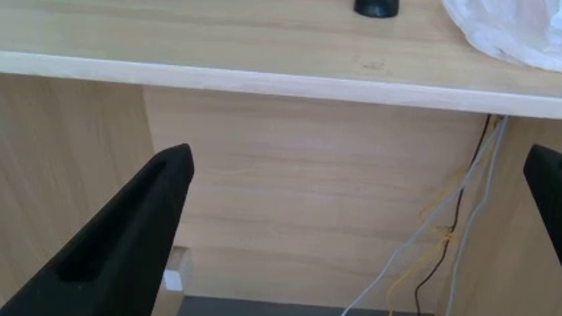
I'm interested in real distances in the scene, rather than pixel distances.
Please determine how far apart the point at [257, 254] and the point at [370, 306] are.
Approximately 363 millimeters.
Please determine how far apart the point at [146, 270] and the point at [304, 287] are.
Approximately 1178 millimeters.
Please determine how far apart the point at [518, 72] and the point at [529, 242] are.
Approximately 436 millimeters.
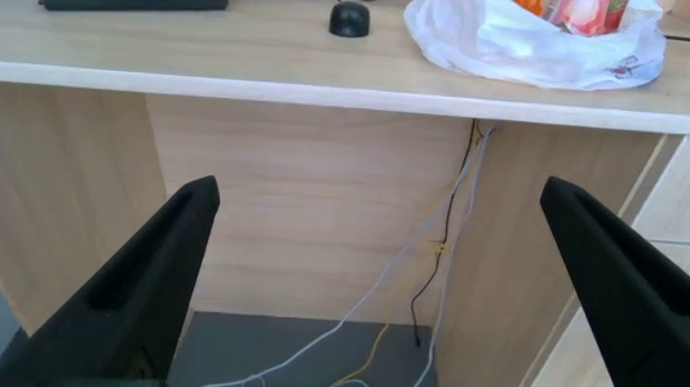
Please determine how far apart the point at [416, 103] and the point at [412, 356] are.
Approximately 972 millimeters.
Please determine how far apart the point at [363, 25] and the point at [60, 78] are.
Approximately 335 millimeters.
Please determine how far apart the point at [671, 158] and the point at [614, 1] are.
Approximately 171 millimeters.
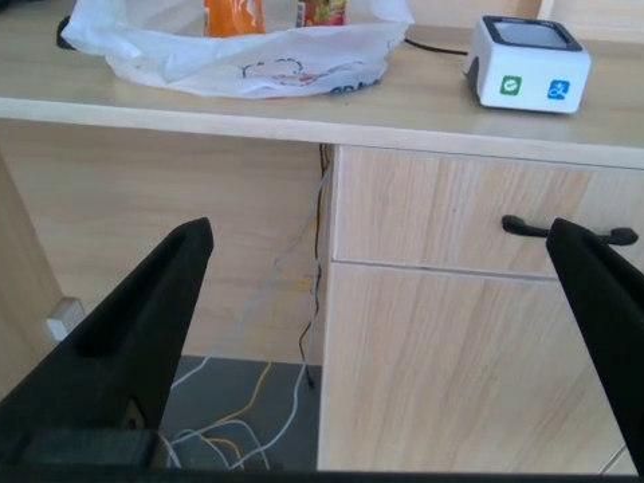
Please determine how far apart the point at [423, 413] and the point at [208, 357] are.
Approximately 826 millimeters.
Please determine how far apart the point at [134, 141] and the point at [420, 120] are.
Approximately 725 millimeters.
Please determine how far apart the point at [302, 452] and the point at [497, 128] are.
Approximately 983 millimeters.
